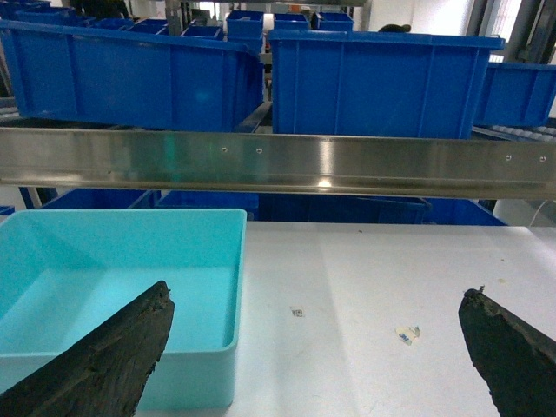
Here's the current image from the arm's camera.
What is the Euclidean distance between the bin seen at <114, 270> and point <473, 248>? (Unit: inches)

23.9 in

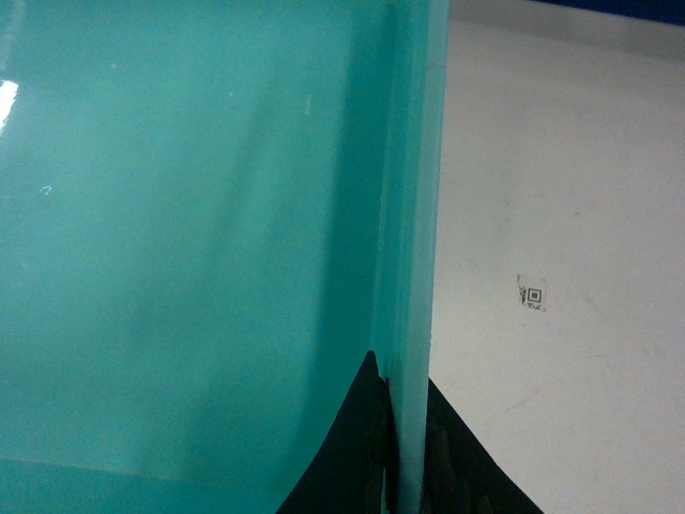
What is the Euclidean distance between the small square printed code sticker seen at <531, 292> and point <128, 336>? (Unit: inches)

8.4 in

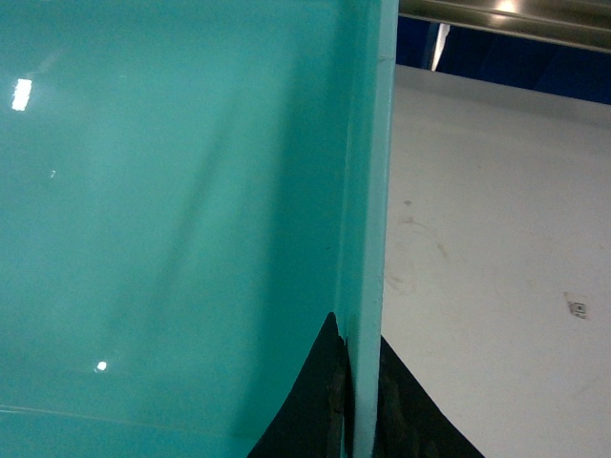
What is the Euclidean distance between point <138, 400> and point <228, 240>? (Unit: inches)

3.2 in

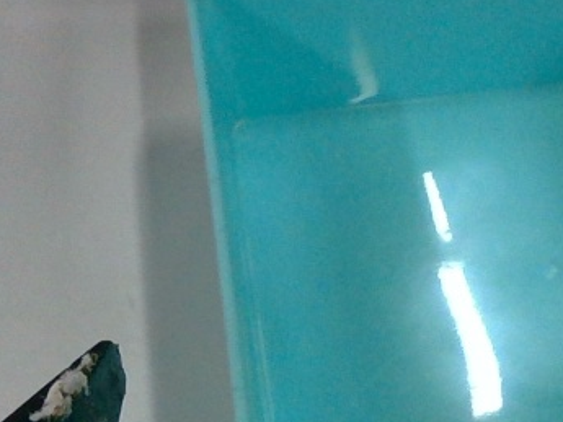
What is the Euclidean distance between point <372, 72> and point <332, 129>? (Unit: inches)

1.5 in

